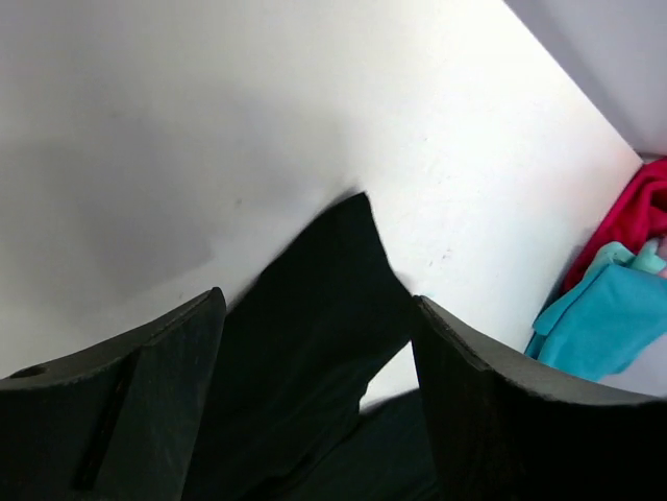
shallower of point (394, 143) and point (245, 148) ... point (245, 148)
point (462, 358) depth estimate ... 90 mm
point (140, 354) / point (118, 457) distance ... 20 mm
Euclidean distance point (60, 453) to point (476, 265) ... 303 mm
